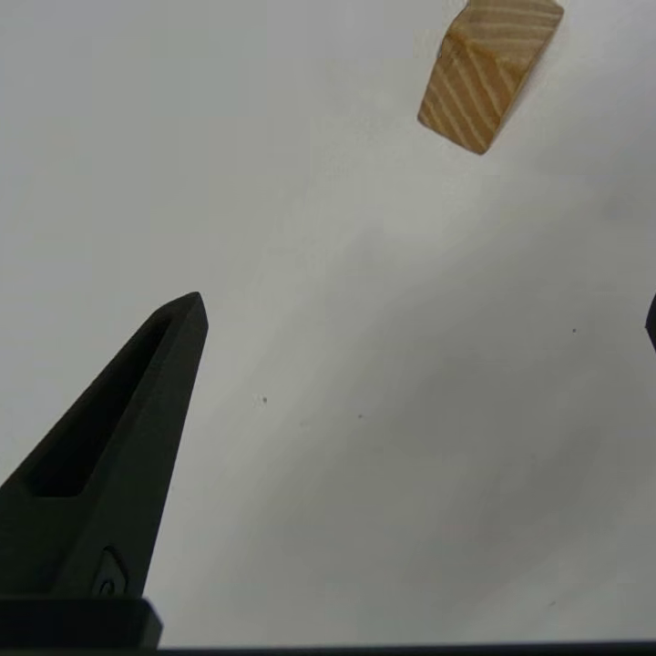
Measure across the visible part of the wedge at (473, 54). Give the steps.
True size ≈ 2.6 cm
Edges: (444, 38), (526, 84)
Apparent size = √((526 - 444)² + (84 - 38)²) = 94 px
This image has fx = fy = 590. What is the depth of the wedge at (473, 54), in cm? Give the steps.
Distance = focal length × true size / apparent size = 590 × 2.6 / 94 = 16.3 cm
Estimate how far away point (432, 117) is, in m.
0.188
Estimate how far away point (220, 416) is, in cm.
23.7
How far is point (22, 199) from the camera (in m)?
0.230
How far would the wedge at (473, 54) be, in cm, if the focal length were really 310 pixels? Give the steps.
Distance = focal length × true size / apparent size = 310 × 2.6 / 94 = 8.6 cm
